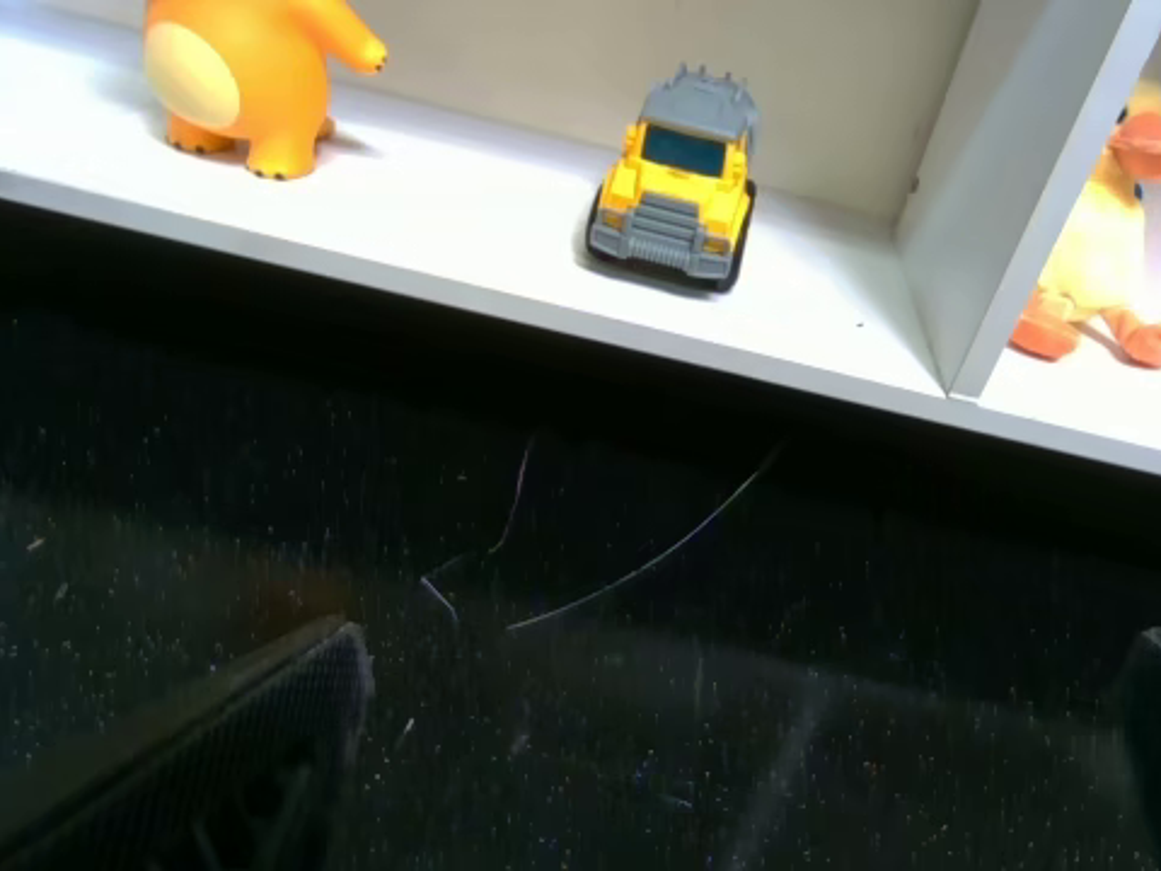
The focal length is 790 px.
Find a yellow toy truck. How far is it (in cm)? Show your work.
Pixel: (678, 192)
Endpoints: (657, 269), (716, 77)
Span in the image = √((716 - 657)² + (269 - 77)²) = 201 px
True span ≈ 7.6 cm
Distance = focal length · true span / span in the image = 790 · 7.6 / 201 = 29.9 cm
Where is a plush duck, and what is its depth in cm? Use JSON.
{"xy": [1092, 277], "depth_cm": 34.2}
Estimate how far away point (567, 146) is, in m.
0.44
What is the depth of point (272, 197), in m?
0.31
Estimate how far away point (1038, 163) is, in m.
0.27
